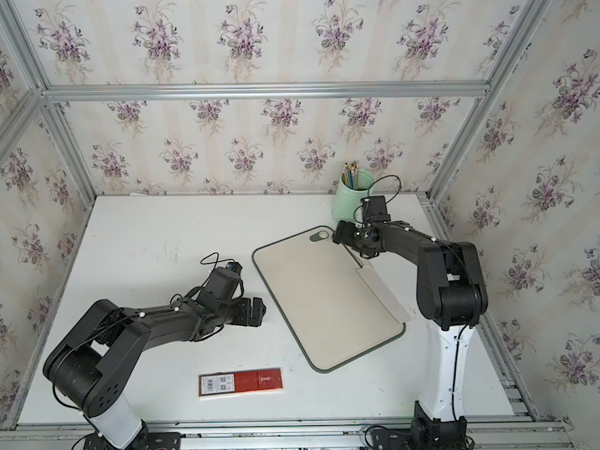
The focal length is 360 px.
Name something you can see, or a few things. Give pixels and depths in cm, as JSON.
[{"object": "aluminium mounting rail frame", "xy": [271, 449], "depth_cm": 76.3}, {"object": "utensils in cup", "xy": [350, 171], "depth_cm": 104.9}, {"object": "red flat box", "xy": [231, 382], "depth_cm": 82.3}]
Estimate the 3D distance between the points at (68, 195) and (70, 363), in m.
0.799
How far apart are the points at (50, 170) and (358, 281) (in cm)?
93.6
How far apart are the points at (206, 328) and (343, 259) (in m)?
0.531
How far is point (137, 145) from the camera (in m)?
1.124
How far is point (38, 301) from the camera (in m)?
0.968
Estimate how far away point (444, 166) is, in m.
1.179
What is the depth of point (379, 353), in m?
0.886
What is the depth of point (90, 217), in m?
1.170
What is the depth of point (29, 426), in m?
0.799
